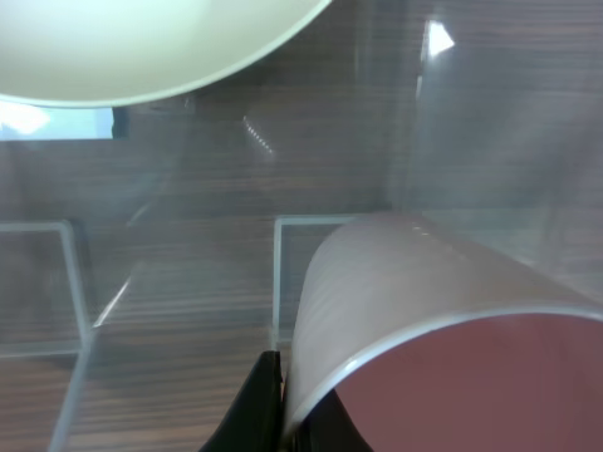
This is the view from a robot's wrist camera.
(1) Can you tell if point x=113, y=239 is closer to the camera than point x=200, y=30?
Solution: No
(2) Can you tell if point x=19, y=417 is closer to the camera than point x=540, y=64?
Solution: No
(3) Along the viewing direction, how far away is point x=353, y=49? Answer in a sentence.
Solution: The distance from the camera to point x=353, y=49 is 0.189 m.
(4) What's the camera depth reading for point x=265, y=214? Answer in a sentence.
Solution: Point x=265, y=214 has a depth from the camera of 0.212 m.
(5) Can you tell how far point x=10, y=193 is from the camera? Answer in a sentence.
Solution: The estimated depth of point x=10, y=193 from the camera is 0.190 m.
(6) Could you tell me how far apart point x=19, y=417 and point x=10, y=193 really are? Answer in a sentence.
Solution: From point x=19, y=417 to point x=10, y=193 it is 0.141 m.
